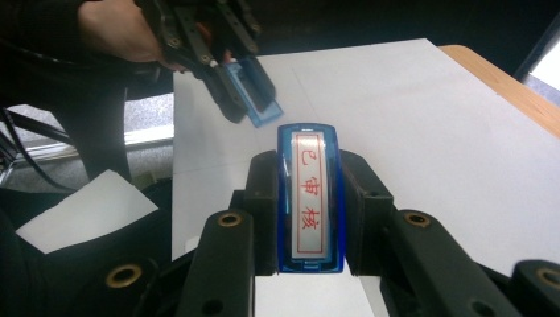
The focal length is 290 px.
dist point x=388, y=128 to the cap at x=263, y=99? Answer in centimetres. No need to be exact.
23 centimetres
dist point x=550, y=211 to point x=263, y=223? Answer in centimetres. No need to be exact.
37 centimetres
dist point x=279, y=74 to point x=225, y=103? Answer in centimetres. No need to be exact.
29 centimetres
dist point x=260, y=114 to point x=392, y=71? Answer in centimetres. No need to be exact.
36 centimetres
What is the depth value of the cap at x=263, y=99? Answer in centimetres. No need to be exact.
22 centimetres
